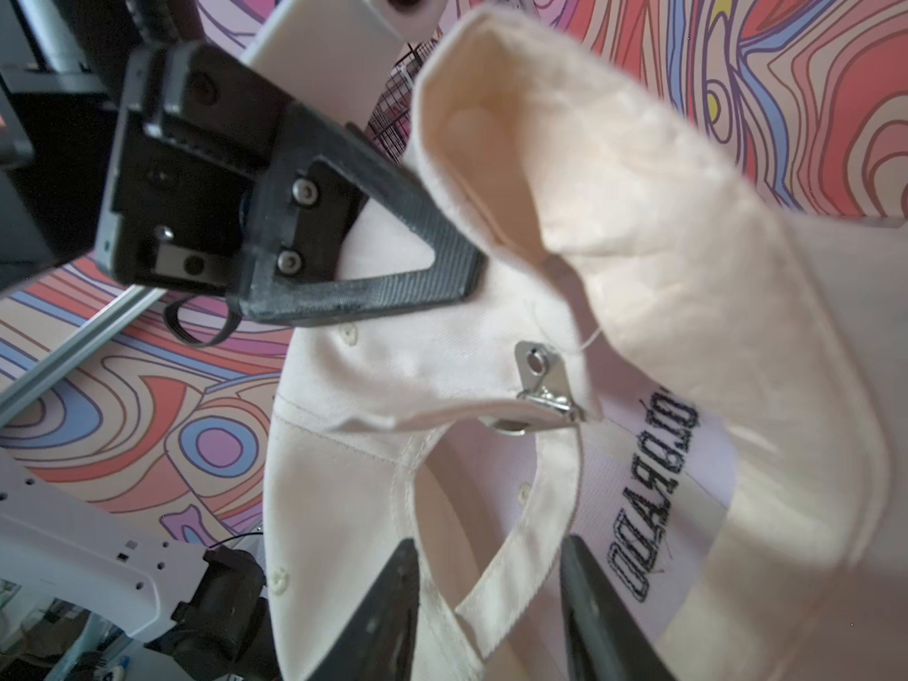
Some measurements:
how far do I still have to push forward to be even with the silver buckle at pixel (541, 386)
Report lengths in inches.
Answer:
Approx. 1.0 in.
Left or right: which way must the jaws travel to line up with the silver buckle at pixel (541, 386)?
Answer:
Right.
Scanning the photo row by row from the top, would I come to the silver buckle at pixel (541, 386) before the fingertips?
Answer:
Yes.
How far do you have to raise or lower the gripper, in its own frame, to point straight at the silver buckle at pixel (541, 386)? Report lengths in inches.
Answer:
Up: 1.2 in.
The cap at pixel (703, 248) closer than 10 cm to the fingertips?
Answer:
Yes.
